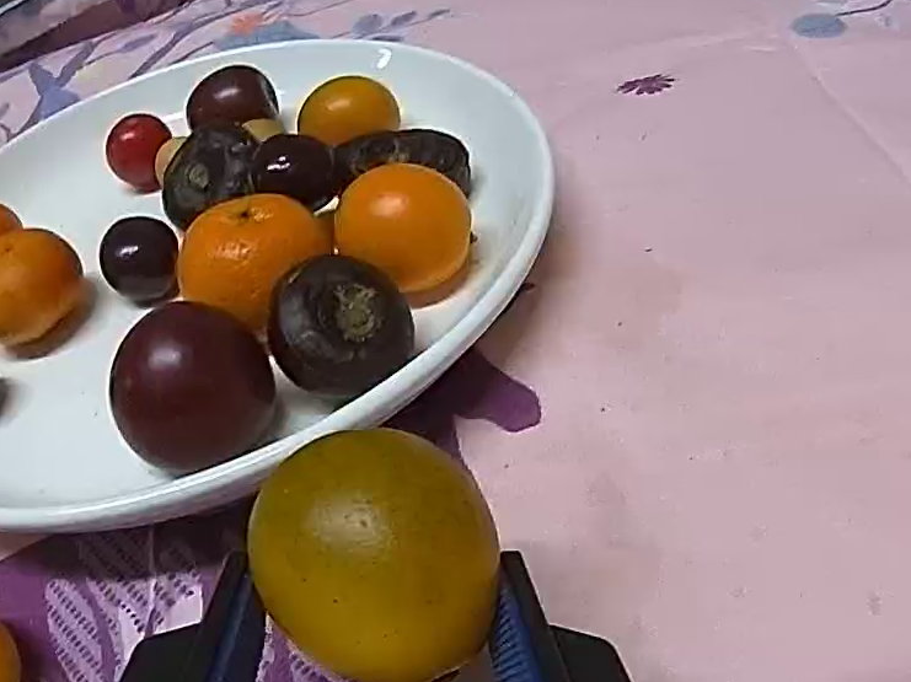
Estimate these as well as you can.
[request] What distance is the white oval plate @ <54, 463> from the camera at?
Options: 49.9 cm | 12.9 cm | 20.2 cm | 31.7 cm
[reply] 20.2 cm
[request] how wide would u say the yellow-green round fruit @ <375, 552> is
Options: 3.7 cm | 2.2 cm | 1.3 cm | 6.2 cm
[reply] 3.7 cm
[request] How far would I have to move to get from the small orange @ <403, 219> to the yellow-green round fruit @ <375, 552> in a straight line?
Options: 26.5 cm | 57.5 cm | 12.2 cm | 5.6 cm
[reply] 12.2 cm
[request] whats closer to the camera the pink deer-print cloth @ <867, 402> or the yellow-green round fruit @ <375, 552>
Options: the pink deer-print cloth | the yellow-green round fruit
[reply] the yellow-green round fruit
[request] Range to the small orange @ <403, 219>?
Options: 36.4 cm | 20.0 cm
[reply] 20.0 cm
